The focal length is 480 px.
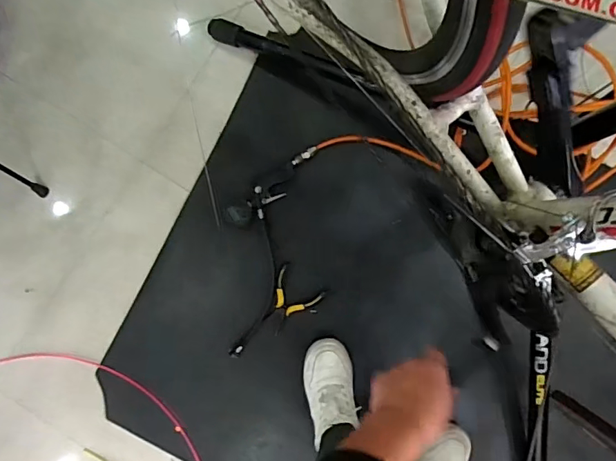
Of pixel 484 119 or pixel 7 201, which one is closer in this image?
pixel 484 119

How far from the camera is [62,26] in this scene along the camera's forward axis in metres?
1.20

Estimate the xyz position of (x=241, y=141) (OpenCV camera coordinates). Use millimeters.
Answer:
(-161, -217, 1172)

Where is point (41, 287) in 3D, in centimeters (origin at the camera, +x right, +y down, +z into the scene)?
(-63.8, 13.6, 115.9)

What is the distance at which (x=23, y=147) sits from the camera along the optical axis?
1.15 meters

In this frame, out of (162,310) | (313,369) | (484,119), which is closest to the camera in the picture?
(484,119)

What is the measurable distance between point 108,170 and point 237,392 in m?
0.61

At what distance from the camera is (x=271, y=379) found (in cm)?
109.2

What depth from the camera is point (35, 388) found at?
1.11 metres

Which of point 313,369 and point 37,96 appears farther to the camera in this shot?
point 37,96

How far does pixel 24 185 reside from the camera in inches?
44.92

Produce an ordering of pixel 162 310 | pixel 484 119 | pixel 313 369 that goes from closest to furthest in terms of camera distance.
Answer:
pixel 484 119, pixel 313 369, pixel 162 310

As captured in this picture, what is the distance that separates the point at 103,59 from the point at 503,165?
1.06 metres

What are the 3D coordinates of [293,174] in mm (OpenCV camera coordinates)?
(-34, -128, 1115)

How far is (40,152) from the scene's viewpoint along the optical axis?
1.16 metres

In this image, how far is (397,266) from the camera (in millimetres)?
1159

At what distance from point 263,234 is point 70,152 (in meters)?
0.52

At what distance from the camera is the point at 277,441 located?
106.2 centimetres

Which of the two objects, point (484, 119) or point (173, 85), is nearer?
point (484, 119)

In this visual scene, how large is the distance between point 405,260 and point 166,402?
2.147ft

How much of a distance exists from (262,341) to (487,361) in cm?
50.1

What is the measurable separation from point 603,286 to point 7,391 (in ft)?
4.04

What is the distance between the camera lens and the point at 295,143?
3.950 ft
